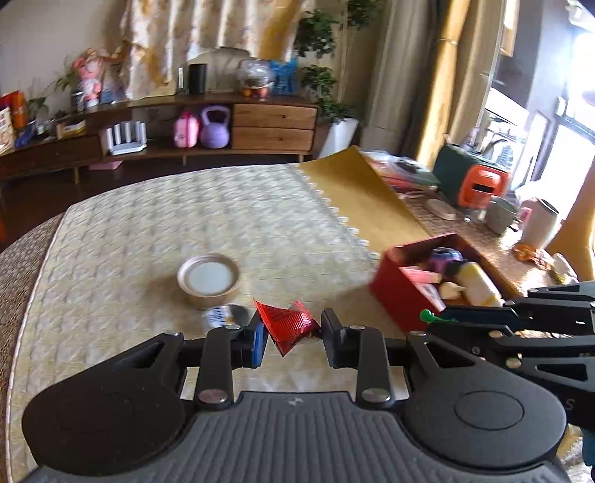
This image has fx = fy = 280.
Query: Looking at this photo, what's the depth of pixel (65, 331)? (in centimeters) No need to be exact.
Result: 24 cm
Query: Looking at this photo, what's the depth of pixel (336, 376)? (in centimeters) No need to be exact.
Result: 26 cm
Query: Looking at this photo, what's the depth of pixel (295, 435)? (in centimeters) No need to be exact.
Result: 5 cm
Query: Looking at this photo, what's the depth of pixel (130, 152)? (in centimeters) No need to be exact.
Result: 145 cm
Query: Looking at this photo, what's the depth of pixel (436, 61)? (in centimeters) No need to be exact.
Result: 123 cm
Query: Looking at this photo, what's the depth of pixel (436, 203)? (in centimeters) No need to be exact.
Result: 62 cm
